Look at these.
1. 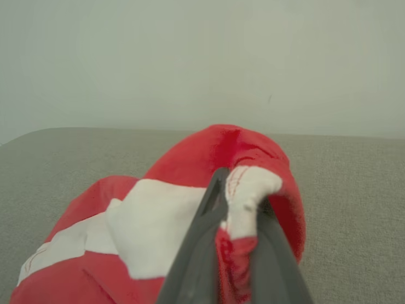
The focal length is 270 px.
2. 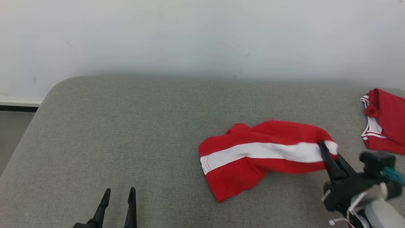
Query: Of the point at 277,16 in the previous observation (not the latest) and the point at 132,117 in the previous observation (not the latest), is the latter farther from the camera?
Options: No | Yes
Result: Yes
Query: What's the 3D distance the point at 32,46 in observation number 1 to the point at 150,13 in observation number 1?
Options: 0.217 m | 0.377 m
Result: 0.377 m
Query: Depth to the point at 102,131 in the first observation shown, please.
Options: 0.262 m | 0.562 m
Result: 0.562 m
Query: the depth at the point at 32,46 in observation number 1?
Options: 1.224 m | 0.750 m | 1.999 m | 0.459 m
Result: 0.750 m
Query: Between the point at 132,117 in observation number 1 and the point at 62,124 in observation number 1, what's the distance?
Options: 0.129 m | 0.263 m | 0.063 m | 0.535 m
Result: 0.263 m
